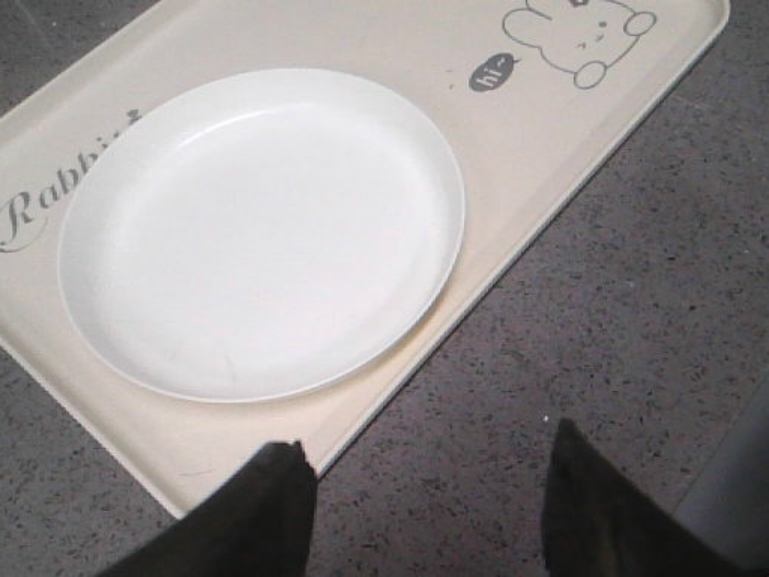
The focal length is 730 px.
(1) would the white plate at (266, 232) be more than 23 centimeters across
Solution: No
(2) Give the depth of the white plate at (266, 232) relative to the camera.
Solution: 35.0 centimeters, roughly.
